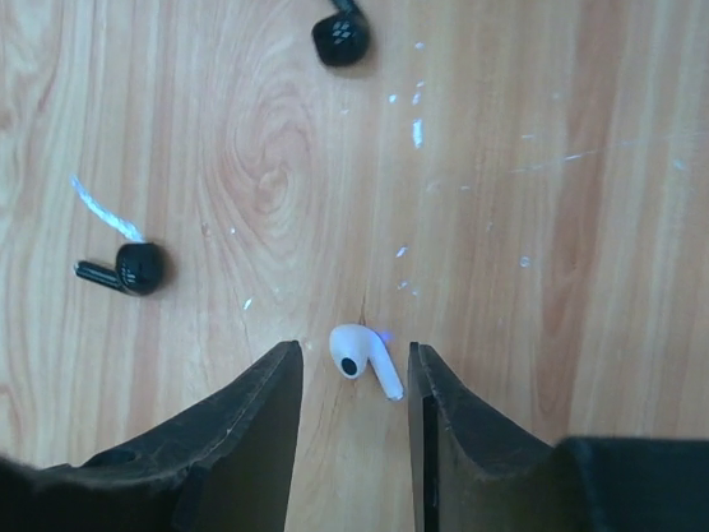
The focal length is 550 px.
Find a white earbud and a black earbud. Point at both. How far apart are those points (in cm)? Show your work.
White earbud: pixel (357, 346), depth ≈ 18.2 cm
Black earbud: pixel (342, 31), depth ≈ 16.2 cm
Difference across the image ≈ 9.6 cm
Depth difference = 18.2 − 16.2 = 2.0 cm
Total distance = √(difference across the image² + depth difference²) = √(9.6² + 2.0²) = 9.8 cm
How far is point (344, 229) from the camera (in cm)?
18.0
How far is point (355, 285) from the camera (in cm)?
18.2
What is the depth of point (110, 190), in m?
0.183
